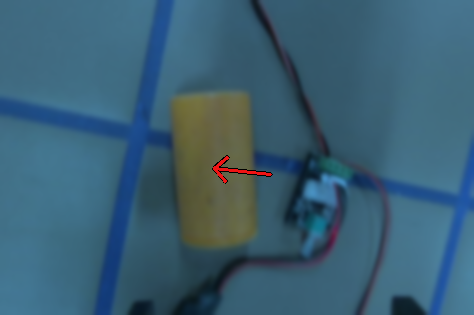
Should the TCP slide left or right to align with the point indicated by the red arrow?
left
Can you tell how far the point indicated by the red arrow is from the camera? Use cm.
21.6 centimetres
